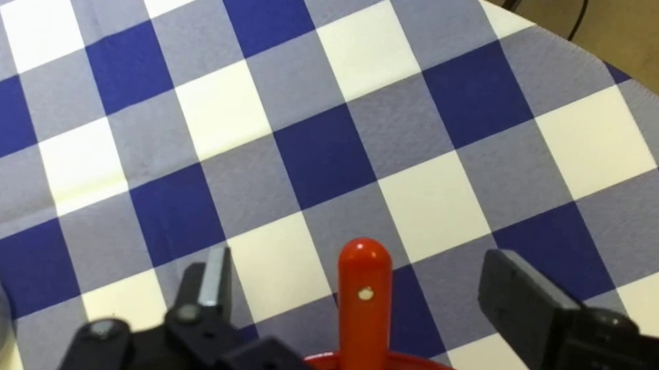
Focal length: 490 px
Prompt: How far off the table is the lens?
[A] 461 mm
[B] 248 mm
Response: [B] 248 mm

